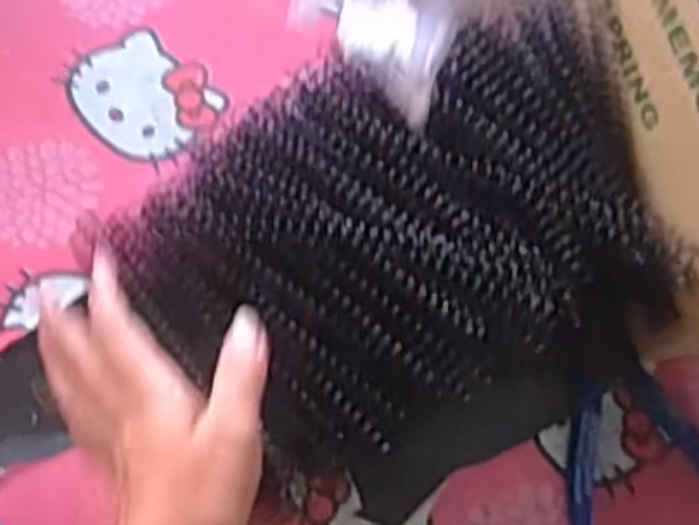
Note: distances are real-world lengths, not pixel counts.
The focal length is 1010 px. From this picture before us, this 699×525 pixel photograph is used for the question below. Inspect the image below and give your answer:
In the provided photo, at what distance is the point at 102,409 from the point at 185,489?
64mm

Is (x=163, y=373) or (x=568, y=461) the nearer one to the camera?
(x=163, y=373)

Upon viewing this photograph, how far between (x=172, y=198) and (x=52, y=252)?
3.00 inches

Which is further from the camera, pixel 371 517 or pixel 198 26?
pixel 198 26

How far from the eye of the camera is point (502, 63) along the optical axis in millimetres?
495

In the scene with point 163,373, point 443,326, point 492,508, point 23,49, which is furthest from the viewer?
point 23,49

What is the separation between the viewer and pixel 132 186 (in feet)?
1.799

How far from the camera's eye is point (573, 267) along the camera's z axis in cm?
46.5

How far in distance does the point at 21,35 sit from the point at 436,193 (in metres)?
0.267

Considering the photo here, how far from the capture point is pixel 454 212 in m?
0.475

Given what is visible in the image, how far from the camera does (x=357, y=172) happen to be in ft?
1.585

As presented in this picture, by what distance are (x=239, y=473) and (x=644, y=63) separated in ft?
0.893

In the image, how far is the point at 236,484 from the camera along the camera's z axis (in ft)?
1.275

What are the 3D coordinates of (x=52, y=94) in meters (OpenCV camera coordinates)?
(-0.168, -0.095, 0.559)

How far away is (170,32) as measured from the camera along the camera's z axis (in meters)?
0.585

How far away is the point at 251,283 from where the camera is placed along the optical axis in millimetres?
488

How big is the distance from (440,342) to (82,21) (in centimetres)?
28.9

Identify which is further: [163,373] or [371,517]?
[371,517]

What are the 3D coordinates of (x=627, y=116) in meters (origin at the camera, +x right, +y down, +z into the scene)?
(0.132, -0.070, 0.502)

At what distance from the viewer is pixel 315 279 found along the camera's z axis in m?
0.479

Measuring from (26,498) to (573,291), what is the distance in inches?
10.81

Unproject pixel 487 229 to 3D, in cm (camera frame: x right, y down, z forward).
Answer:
(6.2, -1.5, 47.0)

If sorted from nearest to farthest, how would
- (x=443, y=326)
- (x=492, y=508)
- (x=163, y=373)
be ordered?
(x=163, y=373), (x=443, y=326), (x=492, y=508)
